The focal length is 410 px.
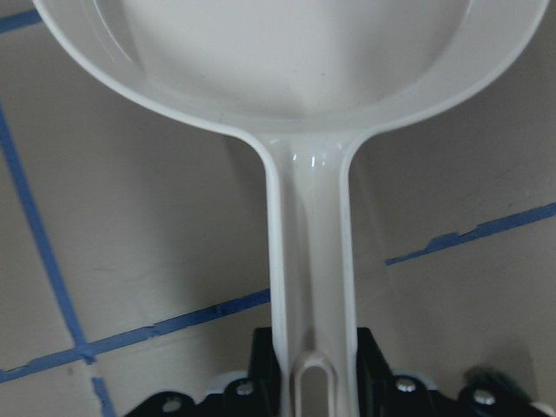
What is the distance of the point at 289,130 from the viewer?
6.24 inches

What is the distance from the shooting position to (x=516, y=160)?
0.304 m

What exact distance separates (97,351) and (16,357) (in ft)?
0.198

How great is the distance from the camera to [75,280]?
0.299 m

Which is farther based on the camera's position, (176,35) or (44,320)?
(44,320)

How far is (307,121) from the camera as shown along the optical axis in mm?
179

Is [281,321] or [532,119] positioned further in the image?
[532,119]

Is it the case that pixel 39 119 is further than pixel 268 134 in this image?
Yes

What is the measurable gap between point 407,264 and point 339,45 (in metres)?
0.180

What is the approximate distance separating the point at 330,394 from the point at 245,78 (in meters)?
0.140

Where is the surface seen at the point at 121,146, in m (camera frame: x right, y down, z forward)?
(-0.116, -0.044, 0.288)

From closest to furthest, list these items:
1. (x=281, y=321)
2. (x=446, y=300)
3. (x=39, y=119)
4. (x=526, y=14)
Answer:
(x=281, y=321), (x=526, y=14), (x=39, y=119), (x=446, y=300)

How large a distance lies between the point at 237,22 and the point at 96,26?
62mm

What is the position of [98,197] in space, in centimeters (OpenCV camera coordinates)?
(-13.4, -0.8, 29.2)

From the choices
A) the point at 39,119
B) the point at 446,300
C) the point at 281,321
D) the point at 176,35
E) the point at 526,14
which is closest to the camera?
the point at 281,321

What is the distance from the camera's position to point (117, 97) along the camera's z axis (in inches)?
11.19

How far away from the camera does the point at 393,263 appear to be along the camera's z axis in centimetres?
30.9

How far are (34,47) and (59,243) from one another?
13.7cm

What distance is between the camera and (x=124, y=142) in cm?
28.8

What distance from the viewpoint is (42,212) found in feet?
0.957

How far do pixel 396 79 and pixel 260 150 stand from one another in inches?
3.40

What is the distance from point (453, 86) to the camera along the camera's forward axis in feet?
0.548

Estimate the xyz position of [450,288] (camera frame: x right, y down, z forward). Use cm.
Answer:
(12.8, 6.2, 31.4)
